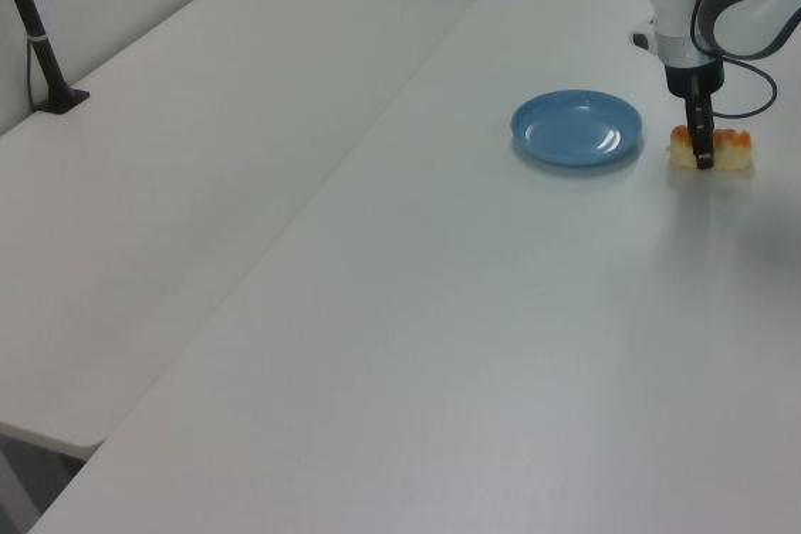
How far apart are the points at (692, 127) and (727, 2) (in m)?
0.230
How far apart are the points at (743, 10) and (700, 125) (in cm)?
22.8
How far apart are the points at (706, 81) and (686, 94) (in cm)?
3.1
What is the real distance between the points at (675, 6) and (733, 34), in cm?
11.9
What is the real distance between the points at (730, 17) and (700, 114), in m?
0.223
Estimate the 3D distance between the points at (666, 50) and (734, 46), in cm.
15.1
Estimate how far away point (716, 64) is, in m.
1.125
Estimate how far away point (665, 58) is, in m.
1.126
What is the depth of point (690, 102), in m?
1.156
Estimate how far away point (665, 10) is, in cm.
107.5
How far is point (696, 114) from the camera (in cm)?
115.7
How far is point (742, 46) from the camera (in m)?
0.966
